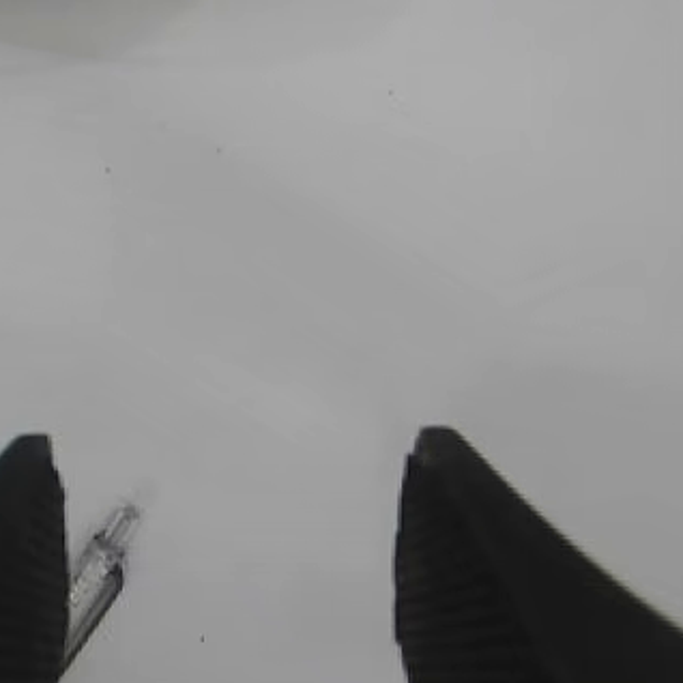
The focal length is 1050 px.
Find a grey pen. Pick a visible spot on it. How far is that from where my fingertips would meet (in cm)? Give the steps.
Where the fingertips would meet: pixel (228, 461), depth ~ 12.1 cm
Grey pen: pixel (97, 576), depth ~ 31.4 cm
Ahead = object depth - fingertip depth = 31.4 - 12.1 = 19.3 cm
Right of the fingertips ~ -4.1 cm
Down from the fingertips ~ 7.4 cm
Distance = sqrt(ahead**2 + right**2 + down**2) = sqrt(19.3**2 + (-4.1)**2 + 7.4**2) = 21.1 cm
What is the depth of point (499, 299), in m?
0.330
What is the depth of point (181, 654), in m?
0.324
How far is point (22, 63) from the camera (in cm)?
31.8
